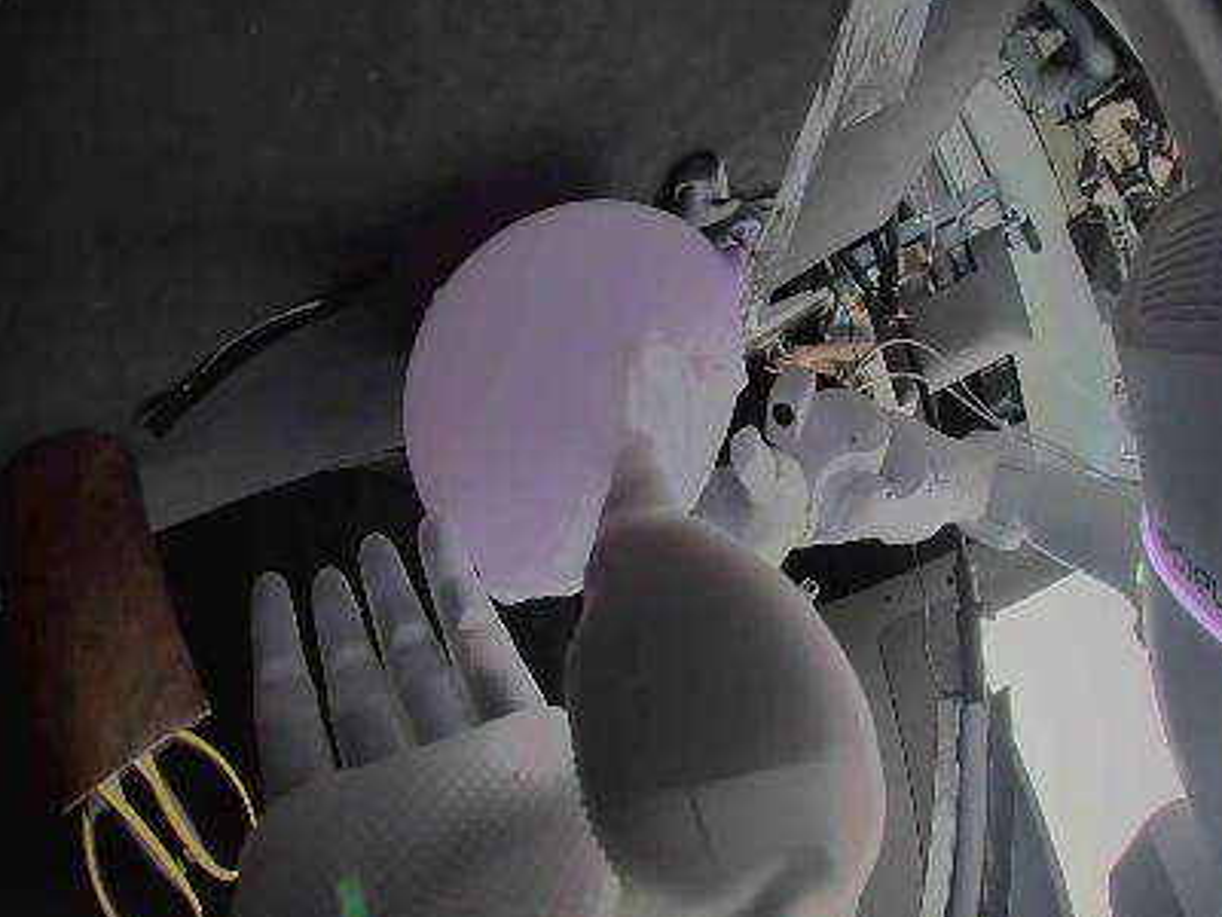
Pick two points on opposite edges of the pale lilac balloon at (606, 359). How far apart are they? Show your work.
True size ≈ 16.7 cm
Opposite edges: (422, 496), (735, 265)
Size in pixels = √((735 - 422)² + (496 - 265)²) = 389 px
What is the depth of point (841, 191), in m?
0.326
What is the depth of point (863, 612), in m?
2.228
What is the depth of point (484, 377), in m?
0.160
